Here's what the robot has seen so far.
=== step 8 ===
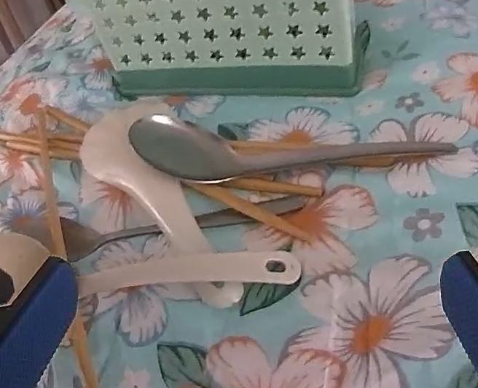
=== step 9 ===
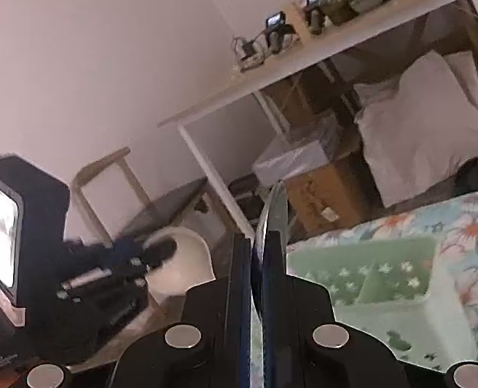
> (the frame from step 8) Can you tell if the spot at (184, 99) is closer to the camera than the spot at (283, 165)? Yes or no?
no
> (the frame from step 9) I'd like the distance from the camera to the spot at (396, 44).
around 189.5 centimetres
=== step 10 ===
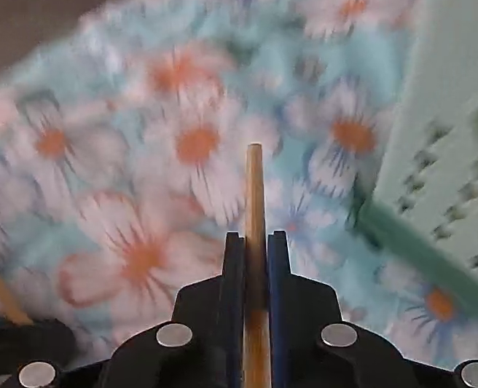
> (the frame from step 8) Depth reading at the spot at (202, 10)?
around 25.1 centimetres
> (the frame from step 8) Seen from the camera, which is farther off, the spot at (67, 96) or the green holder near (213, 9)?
the spot at (67, 96)
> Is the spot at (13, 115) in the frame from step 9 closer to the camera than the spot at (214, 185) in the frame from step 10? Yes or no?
no
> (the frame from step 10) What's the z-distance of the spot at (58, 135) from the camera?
around 20.3 centimetres
